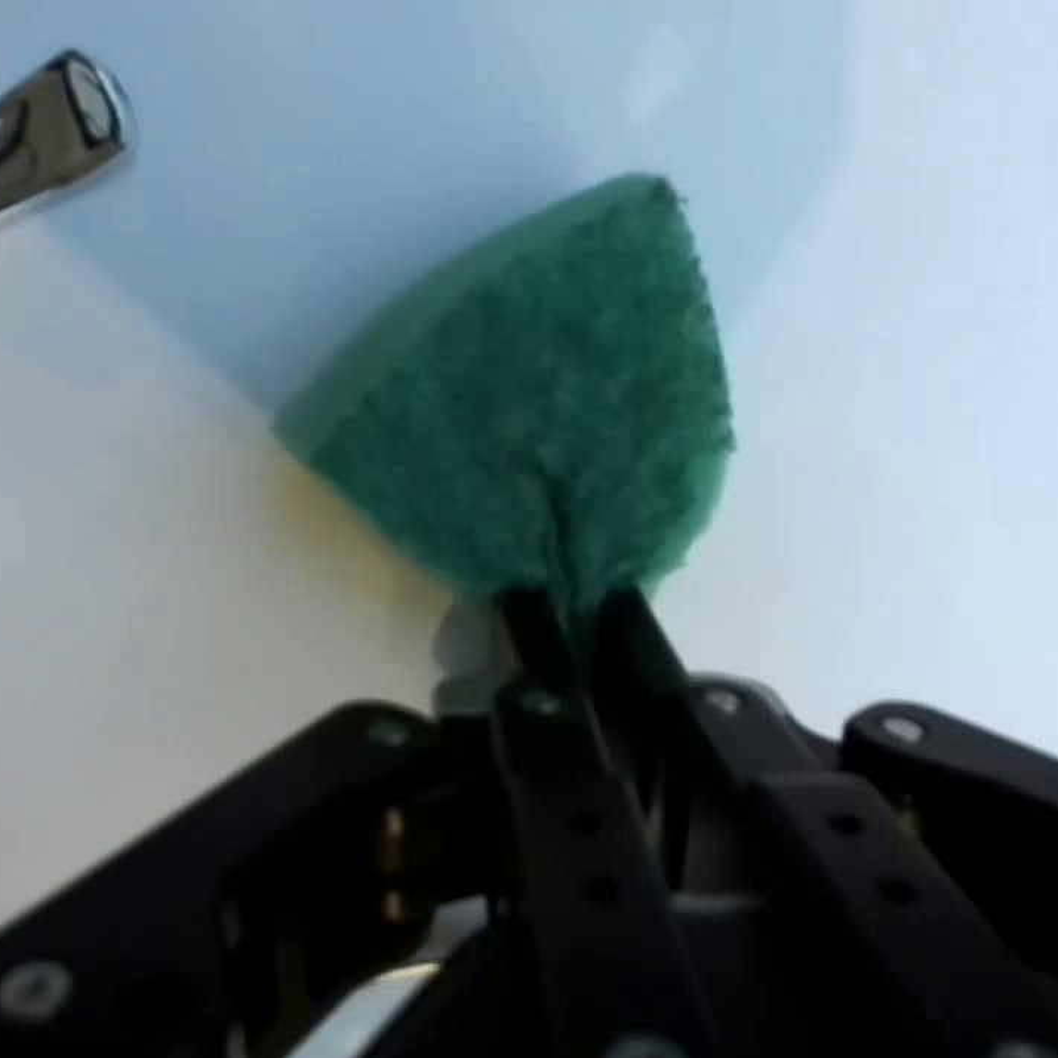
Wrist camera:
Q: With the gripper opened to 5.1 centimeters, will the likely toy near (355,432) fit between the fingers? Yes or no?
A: I don't see any likely toy in this image.
Q: How wide is the sponge near (549,371) from the gripper's point of view?
A: About 6.4 centimeters across.
